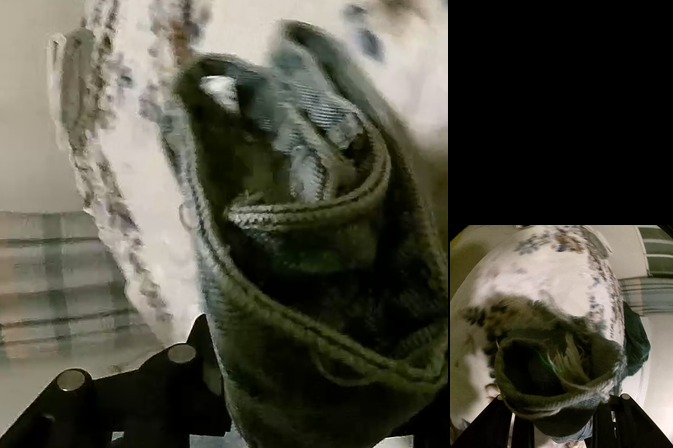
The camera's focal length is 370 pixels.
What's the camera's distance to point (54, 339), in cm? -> Point (54, 339) sits about 145 centimeters away.
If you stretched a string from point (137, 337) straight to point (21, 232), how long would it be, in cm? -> Approximately 70 centimeters.
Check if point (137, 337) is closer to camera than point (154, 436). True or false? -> False
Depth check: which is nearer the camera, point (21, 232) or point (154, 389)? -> It's point (154, 389).
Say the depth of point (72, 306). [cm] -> Roughly 146 centimeters from the viewpoint.
